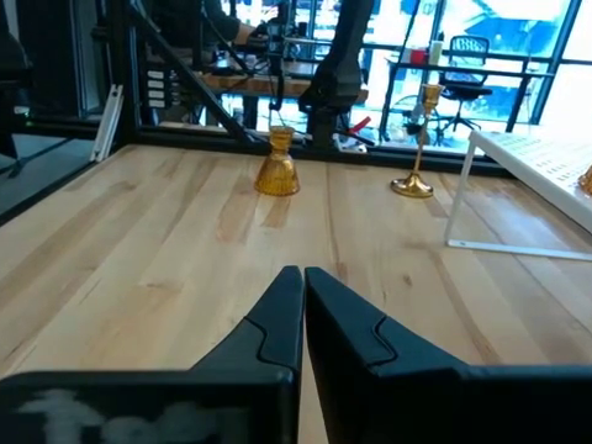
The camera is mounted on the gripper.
Operator: Can you tell me whether the point at (x=464, y=63) or the point at (x=130, y=57) is closer to the camera? Answer in a sentence.
Robot: Comparing how far the point at (x=464, y=63) and the point at (x=130, y=57) are from the camera, the nearer is the point at (x=130, y=57).
Operator: I want to know how far the point at (x=289, y=253) is from the point at (x=130, y=57). I need it in centimeters. Answer in a sentence.
Robot: distance from the point at (x=289, y=253) to the point at (x=130, y=57) is roughly 47.3 cm
Operator: how far apart the point at (x=84, y=159) and the point at (x=575, y=33)
I need it in centimeters. Answer in a sentence.
Robot: A straight line from the point at (x=84, y=159) to the point at (x=575, y=33) would be 378.4 cm long.
